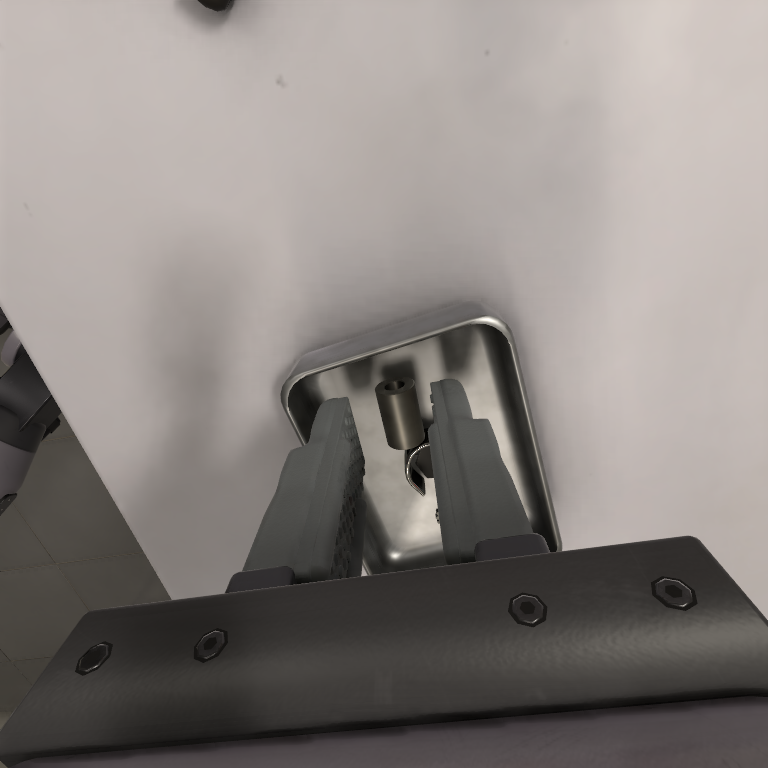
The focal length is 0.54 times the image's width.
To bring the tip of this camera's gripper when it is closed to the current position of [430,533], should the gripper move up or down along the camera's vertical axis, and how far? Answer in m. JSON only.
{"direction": "down", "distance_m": 0.059}

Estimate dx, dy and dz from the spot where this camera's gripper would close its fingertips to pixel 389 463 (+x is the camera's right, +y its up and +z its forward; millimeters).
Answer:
(-2, -21, 39)

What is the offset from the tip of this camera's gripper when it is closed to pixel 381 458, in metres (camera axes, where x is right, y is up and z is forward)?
(-0.005, -0.019, 0.038)

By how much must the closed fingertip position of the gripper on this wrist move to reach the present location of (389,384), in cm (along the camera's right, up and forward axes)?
(-0.2, 1.4, 1.7)

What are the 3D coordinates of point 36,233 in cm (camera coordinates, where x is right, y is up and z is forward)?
(-12.6, 5.5, 15.6)

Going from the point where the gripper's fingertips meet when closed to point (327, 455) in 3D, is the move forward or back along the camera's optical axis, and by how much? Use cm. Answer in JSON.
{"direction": "back", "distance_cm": 3.6}

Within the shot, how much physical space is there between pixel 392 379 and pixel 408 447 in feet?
0.090

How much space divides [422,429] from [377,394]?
2.4cm

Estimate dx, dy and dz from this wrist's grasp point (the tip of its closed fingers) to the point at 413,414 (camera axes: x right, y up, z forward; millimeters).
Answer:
(7, 2, 12)

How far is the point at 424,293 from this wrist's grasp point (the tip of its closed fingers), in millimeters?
50

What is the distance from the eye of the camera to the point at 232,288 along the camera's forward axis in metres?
0.163

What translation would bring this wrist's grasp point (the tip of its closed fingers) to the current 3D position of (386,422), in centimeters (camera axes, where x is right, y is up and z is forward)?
(-0.3, -0.1, 1.4)

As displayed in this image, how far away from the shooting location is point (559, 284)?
159 mm

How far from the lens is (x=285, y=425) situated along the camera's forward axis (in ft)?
0.617

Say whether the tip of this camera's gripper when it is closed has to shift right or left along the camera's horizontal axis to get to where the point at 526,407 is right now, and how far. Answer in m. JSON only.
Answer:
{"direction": "right", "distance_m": 0.046}

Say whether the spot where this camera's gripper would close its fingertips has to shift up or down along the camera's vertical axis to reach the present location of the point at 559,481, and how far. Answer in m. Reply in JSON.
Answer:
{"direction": "down", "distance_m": 0.031}

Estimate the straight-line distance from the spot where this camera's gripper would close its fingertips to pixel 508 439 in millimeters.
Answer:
59

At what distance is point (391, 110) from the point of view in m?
0.137

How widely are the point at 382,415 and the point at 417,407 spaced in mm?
14

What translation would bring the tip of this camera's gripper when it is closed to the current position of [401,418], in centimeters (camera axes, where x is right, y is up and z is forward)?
(0.2, 0.1, 1.1)
